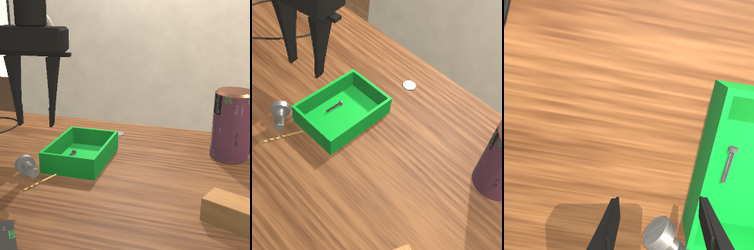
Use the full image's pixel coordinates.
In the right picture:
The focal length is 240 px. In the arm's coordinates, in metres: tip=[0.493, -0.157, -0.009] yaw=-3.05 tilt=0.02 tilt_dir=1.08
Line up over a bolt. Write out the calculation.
Bolt: pixel (662, 235)
Spot straight below the gripper: (659, 162)
Error right in the picture ≈ 0.001 m
Error up in the picture ≈ -0.053 m
Picture right, in the arm's axes = (cos(yaw), sin(yaw)) = (cos(-3.05), sin(-3.05)) = (-0.996, -0.091)
Picture up, in the arm's axes = (-sin(yaw), cos(yaw)) = (0.091, -0.996)
Move = error right * picture right + error up * picture up = 0.001 * (-0.996, -0.091) + (-0.053) * (0.091, -0.996) = (-0.006, 0.053) m
New position = tip + move = (0.493, -0.157) + (-0.006, 0.053) = (0.487, -0.104) m
Length of the move = sqrt((-0.006)^2 + 0.053^2) = 0.053 m
Lined up before the move (within 0.02 m)? 0.053 >= 0.02, so no
